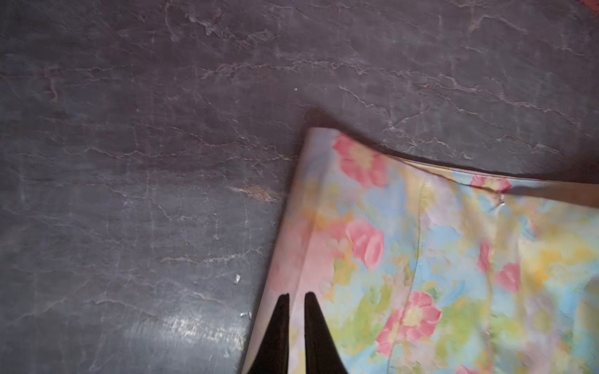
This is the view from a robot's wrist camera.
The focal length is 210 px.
1. Q: lateral offset of the floral skirt near <446, 262> from the end effector's fingertips. Roughly is fine.
Taken left-right from the claw, the floral skirt near <446, 262> is located 13 cm right.
2. What is the forward (approach-axis) distance from the jaw tips to the floral skirt near <446, 262>? Roughly is fine.
Moving straight along its axis, the tool tip reaches the level of the floral skirt near <446, 262> after 7 cm.
